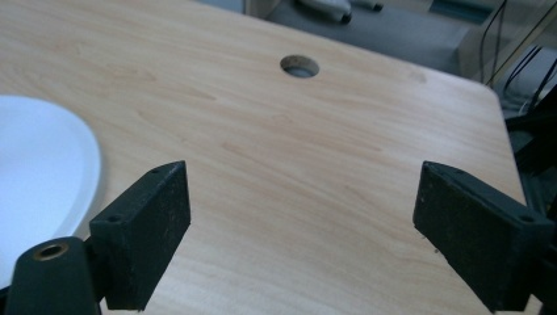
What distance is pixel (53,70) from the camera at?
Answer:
Approximately 29.8 centimetres.
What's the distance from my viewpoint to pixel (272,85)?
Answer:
Approximately 32.6 centimetres.
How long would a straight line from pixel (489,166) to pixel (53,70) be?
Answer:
Approximately 46.4 centimetres.
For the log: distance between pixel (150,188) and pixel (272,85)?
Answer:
Approximately 26.6 centimetres.
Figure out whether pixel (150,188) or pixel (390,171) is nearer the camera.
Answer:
Pixel (150,188).
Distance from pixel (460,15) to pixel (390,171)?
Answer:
Approximately 122.0 centimetres.
